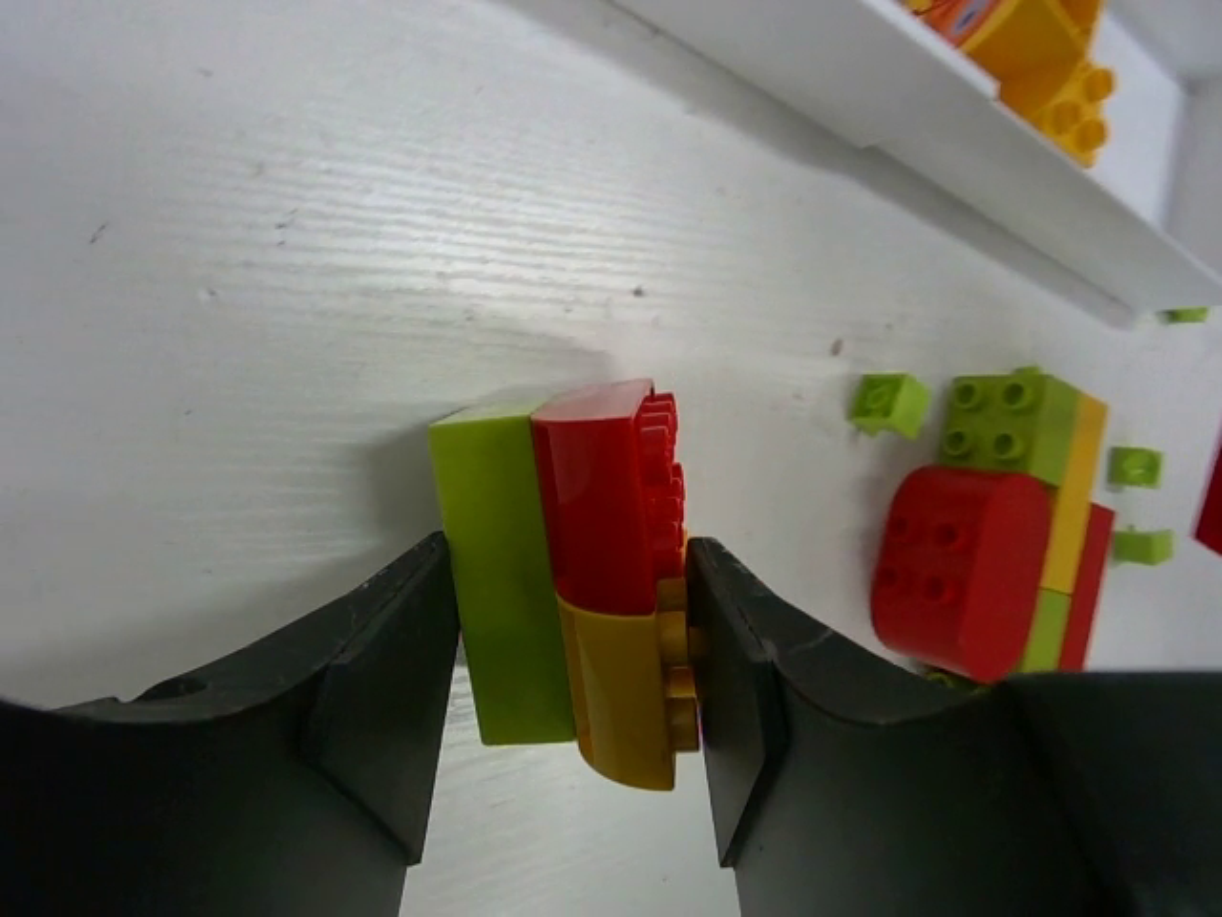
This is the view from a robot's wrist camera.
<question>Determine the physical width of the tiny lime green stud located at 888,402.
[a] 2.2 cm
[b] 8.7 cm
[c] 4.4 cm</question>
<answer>a</answer>
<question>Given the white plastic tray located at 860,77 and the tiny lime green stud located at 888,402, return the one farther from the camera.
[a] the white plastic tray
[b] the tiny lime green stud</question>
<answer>b</answer>
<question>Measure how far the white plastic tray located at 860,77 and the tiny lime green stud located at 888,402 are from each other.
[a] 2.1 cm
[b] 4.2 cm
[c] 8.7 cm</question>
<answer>c</answer>
